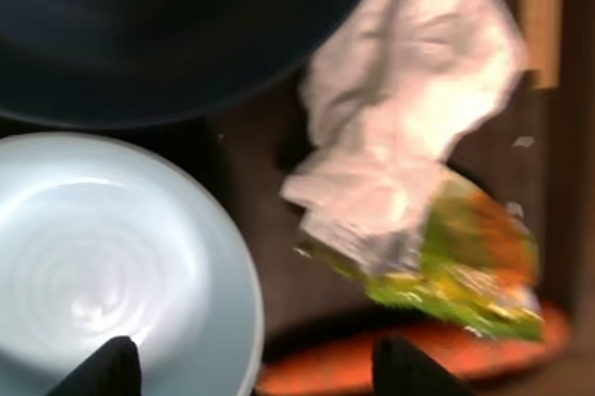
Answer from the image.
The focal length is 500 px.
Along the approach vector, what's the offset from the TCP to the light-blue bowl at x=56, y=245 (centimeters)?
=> 8.7 centimeters.
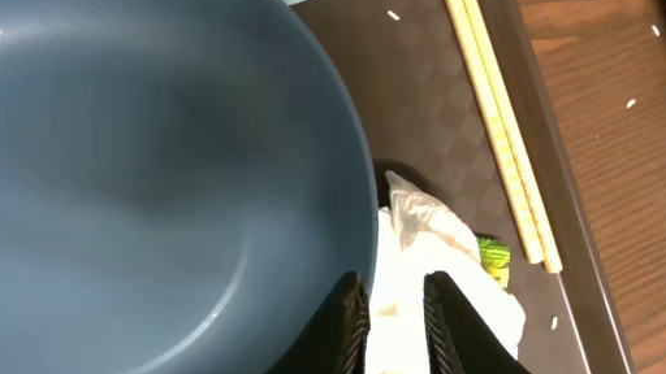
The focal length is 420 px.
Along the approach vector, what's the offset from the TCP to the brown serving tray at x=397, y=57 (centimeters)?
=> 12.2 centimeters.
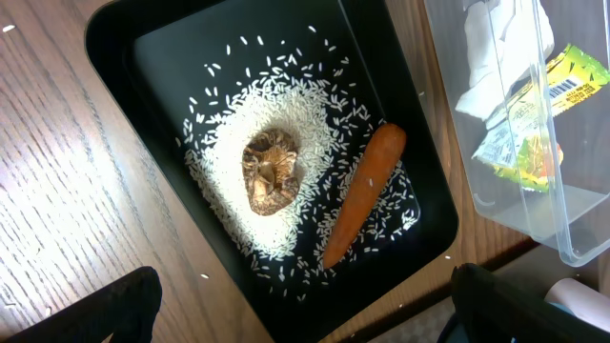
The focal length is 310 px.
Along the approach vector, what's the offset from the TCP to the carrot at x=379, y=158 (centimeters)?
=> 16.1 centimeters.
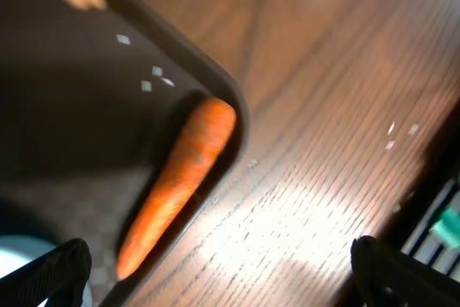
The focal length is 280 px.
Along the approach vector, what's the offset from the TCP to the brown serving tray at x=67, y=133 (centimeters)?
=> 10.4 centimeters.
